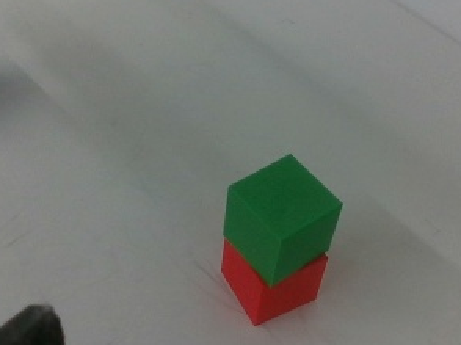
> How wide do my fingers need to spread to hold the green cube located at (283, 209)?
6.7cm.
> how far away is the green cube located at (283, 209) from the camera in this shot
41.8cm.
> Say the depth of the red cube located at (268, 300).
46.0cm.
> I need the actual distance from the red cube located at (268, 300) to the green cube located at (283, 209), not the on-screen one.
7.5cm.
